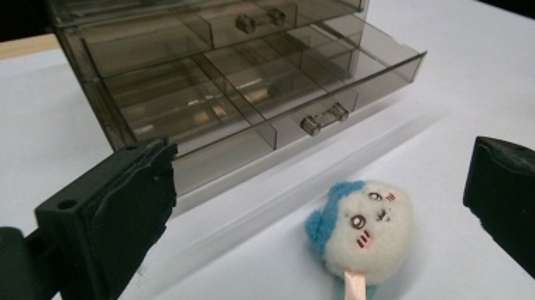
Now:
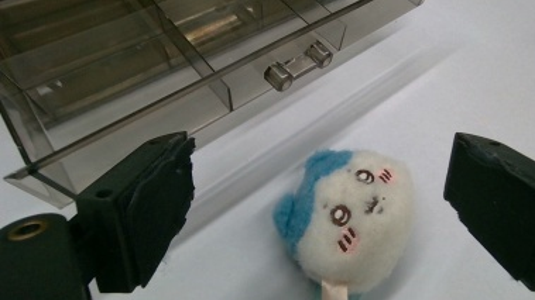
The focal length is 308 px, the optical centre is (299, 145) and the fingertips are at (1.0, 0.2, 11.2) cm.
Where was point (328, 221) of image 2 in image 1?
[348, 226]
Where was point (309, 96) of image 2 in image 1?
[329, 147]
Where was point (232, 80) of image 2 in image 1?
[278, 126]
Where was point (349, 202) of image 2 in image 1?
[364, 212]
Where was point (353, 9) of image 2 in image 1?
[362, 82]
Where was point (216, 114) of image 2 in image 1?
[261, 153]
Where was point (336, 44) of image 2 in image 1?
[350, 107]
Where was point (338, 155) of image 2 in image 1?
[353, 183]
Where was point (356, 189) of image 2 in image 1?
[369, 204]
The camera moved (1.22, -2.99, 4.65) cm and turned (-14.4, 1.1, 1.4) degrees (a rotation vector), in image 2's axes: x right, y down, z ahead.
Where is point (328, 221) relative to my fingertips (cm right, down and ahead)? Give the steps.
In image 1: (348, 226)
Lens distortion: small
With the camera's turn undone = (348, 226) rotated by (14.4, -1.1, -1.4) degrees = (341, 146)
Parallax in y = 146 - 221 = -75 px
Pixels from centre = 146 - 145 = 1 px
Depth = (focal length * move down - pixels from centre * move ahead) / parallax = (308 * (-2.99) - 1 * 4.65) / (-75) = (-920.92 - 4.65) / (-75) = -925.57 / (-75) = 12.3 cm
Right of the camera = (x - centre x) * depth / focal length = (328 - 299) * 12.3 / 308 = 1.2 cm
Down from the camera = (y - centre y) * depth / focal length = (221 - 145) * 12.3 / 308 = 3.0 cm
From the fingertips = (right, down, depth) - fingertips = (1.2, 3.0, 12.3) - (1.0, 0.2, 11.2) = (0.2, 2.8, 1.1) cm
Would the fingertips close on that exact spot? no
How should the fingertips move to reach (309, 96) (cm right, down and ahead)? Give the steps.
In image 1: (329, 147)
Lens distortion: small
With the camera's turn undone = (329, 147) rotated by (14.4, -1.1, -1.4) degrees = (323, 67)
Parallax in y = 67 - 96 = -29 px
Pixels from centre = 67 - 145 = -78 px
Depth = (focal length * move down - pixels from centre * move ahead) / parallax = (308 * (-2.99) - (-78) * 4.65) / (-29) = (-920.92 - (-362.7)) / (-29) = -558.22 / (-29) = 19.2 cm
Right of the camera = (x - centre x) * depth / focal length = (309 - 299) * 19.2 / 308 = 0.6 cm
Down from the camera = (y - centre y) * depth / focal length = (96 - 145) * 19.2 / 308 = -3.1 cm
From the fingertips = (right, down, depth) - fingertips = (0.6, -3.1, 19.2) - (1.0, 0.2, 11.2) = (-0.4, -3.3, 8.0) cm
Would the fingertips close on that exact spot? no
